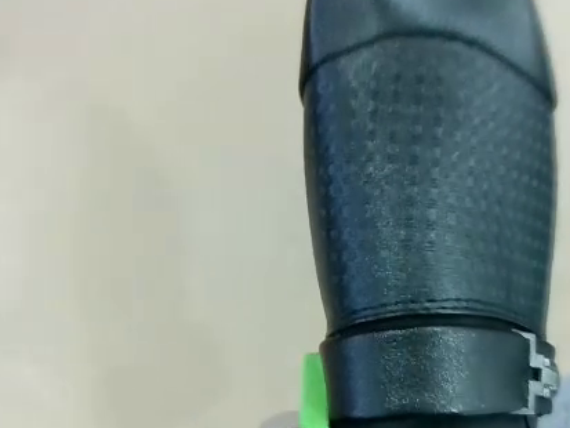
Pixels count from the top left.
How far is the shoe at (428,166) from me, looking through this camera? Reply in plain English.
The shoe at (428,166) sits about 11.5 cm away.
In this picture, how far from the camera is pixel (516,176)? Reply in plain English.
11.7 cm from the camera.
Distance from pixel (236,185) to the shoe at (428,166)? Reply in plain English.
About 27.0 cm, straight-line.
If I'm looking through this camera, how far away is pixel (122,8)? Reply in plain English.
Pixel (122,8) sits about 37.1 cm away.
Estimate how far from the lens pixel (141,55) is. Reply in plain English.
37.3 cm from the camera.
